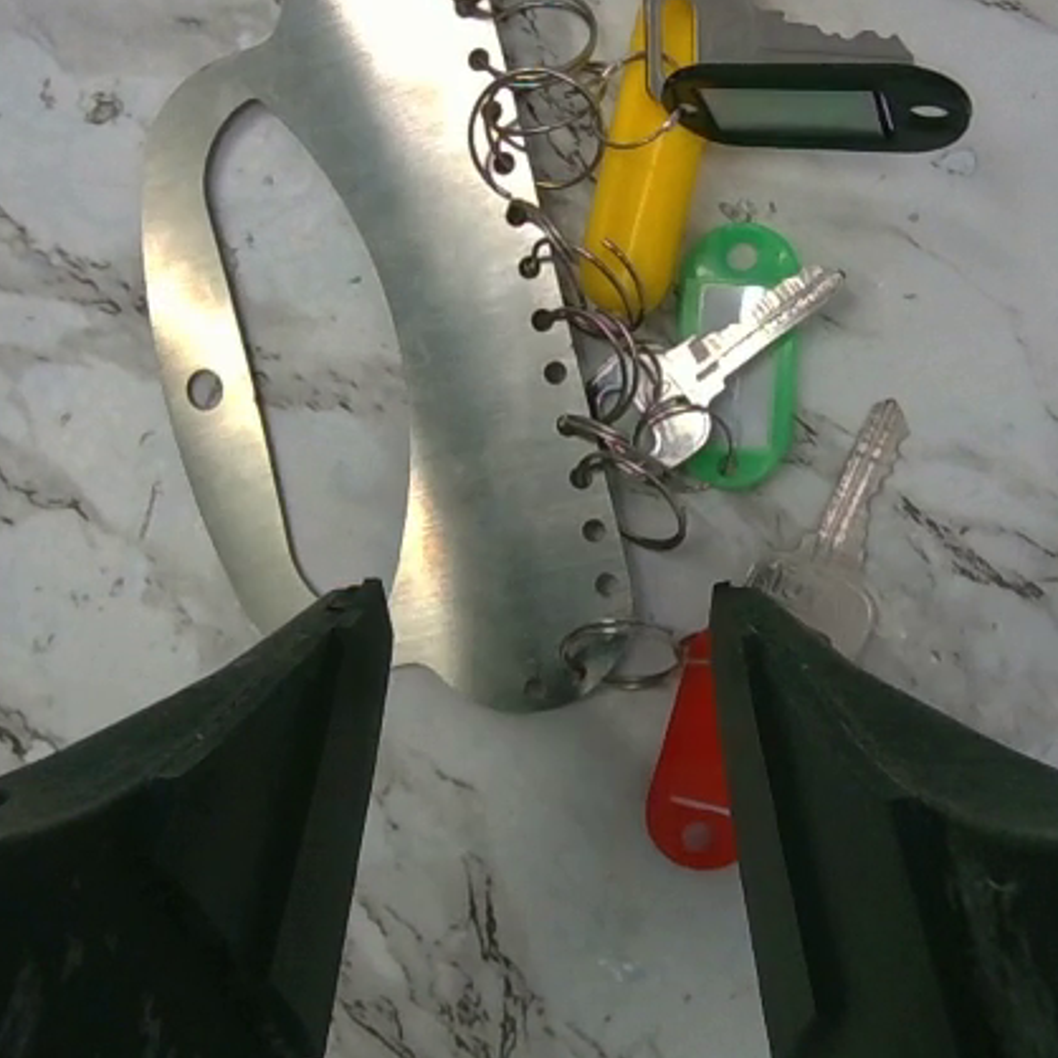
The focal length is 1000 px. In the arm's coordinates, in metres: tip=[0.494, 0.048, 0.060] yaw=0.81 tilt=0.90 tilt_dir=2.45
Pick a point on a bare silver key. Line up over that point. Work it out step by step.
Bare silver key: pixel (844, 535)
Going straight down, the gripper lands at: (574, 591)
Offset right in the image ≈ 0.051 m
Offset up in the image ≈ 0.010 m
Image right, in the arm's axes = (cos(yaw), sin(yaw)) = (cos(0.81), sin(0.81)) = (0.689, 0.724)
Image up, in the arm's axes = (-sin(yaw), cos(yaw)) = (-0.724, 0.689)
Move = offset right × image right + offset up × image up = 0.051 × (0.689, 0.724) + 0.010 × (-0.724, 0.689) = (0.028, 0.044) m
New position = tip + move = (0.494, 0.048) + (0.028, 0.044) = (0.522, 0.092) m
Distance to move = √(0.028² + 0.044²) = 0.052 m
Lined up before moving (within 0.02 m)? 0.052 ≥ 0.02, so no
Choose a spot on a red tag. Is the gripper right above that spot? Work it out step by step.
Red tag: pixel (692, 763)
Going straight down, the gripper lands at: (574, 591)
Offset right in the image ≈ 0.023 m
Offset up in the image ≈ -0.032 m
Image right, in the arm's axes = (cos(yaw), sin(yaw)) = (cos(0.81), sin(0.81)) = (0.689, 0.724)
Image up, in the arm's axes = (-sin(yaw), cos(yaw)) = (-0.724, 0.689)
Move = offset right × image right + offset up × image up = 0.023 × (0.689, 0.724) + (-0.032) × (-0.724, 0.689) = (0.039, -0.005) m
New position = tip + move = (0.494, 0.048) + (0.039, -0.005) = (0.533, 0.043) m
Distance to move = √(0.039² + (-0.005)²) = 0.039 m
Lined up (within 0.02 m)? 0.039 ≥ 0.02, so no
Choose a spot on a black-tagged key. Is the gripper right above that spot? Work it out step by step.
Black-tagged key: pixel (801, 102)
Going straight down, the gripper lands at: (574, 591)
Offset right in the image ≈ 0.041 m
Offset up in the image ≈ 0.078 m
Image right, in the arm's axes = (cos(yaw), sin(yaw)) = (cos(0.81), sin(0.81)) = (0.689, 0.724)
Image up, in the arm's axes = (-sin(yaw), cos(yaw)) = (-0.724, 0.689)
Move = offset right × image right + offset up × image up = 0.041 × (0.689, 0.724) + 0.078 × (-0.724, 0.689) = (-0.028, 0.083) m
New position = tip + move = (0.494, 0.048) + (-0.028, 0.083) = (0.466, 0.131) m
Distance to move = √((-0.028)² + 0.083²) = 0.088 m
Lined up (within 0.02 m)? 0.088 ≥ 0.02, so no
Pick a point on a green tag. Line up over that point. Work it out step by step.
Green tag: pixel (735, 363)
Going straight down, the gripper lands at: (574, 591)
Offset right in the image ≈ 0.031 m
Offset up in the image ≈ 0.042 m
Image right, in the arm's axes = (cos(yaw), sin(yaw)) = (cos(0.81), sin(0.81)) = (0.689, 0.724)
Image up, in the arm's axes = (-sin(yaw), cos(yaw)) = (-0.724, 0.689)
Move = offset right × image right + offset up × image up = 0.031 × (0.689, 0.724) + 0.042 × (-0.724, 0.689) = (-0.009, 0.051) m
New position = tip + move = (0.494, 0.048) + (-0.009, 0.051) = (0.485, 0.099) m
Distance to move = √((-0.009)² + 0.051²) = 0.052 m
Lined up before moving (within 0.02 m)? 0.052 ≥ 0.02, so no
